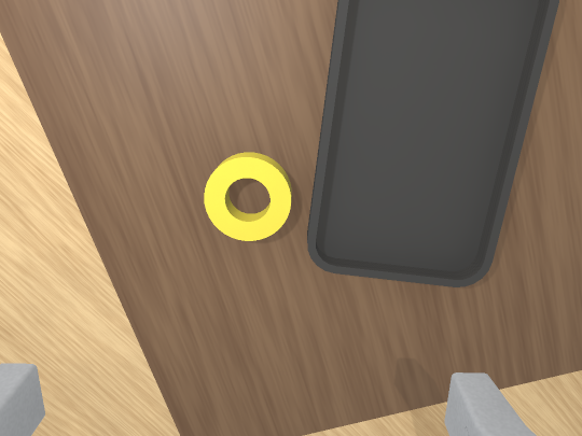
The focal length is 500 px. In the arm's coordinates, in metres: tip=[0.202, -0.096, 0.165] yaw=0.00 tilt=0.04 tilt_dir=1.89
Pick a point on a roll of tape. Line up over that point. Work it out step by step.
Roll of tape: pixel (238, 219)
Spot straight below the gripper: (286, 164)
Offset right in the picture ≈ -0.033 m
Offset up in the picture ≈ -0.037 m
Picture right, in the arm's axes = (cos(yaw), sin(yaw)) = (cos(0.00), sin(0.00)) = (1.000, 0.000)
Picture up, in the arm's axes = (-sin(yaw), cos(yaw)) = (0.000, 1.000)
Move = offset right × picture right + offset up × picture up = -0.033 × (1.000, 0.000) + (-0.037) × (0.000, 1.000) = (-0.033, -0.037) m
Goal = tip + move = (0.202, -0.096) + (-0.033, -0.037) = (0.169, -0.133) m
Length of the move = √((-0.033)² + (-0.037)²) = 0.050 m
Lined up already (within 0.02 m)? 0.050 ≥ 0.02, so no
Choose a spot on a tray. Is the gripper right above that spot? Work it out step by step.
Tray: pixel (427, 115)
Spot straight below the gripper: (286, 164)
Offset right in the picture ≈ 0.097 m
Offset up in the picture ≈ 0.037 m
Picture right, in the arm's axes = (cos(yaw), sin(yaw)) = (cos(0.00), sin(0.00)) = (1.000, 0.000)
Picture up, in the arm's axes = (-sin(yaw), cos(yaw)) = (0.000, 1.000)
Move = offset right × picture right + offset up × picture up = 0.097 × (1.000, 0.000) + 0.037 × (0.000, 1.000) = (0.097, 0.037) m
Goal = tip + move = (0.202, -0.096) + (0.097, 0.037) = (0.299, -0.059) m
Length of the move = √(0.097² + 0.037²) = 0.104 m
Lined up (within 0.02 m)? 0.104 ≥ 0.02, so no
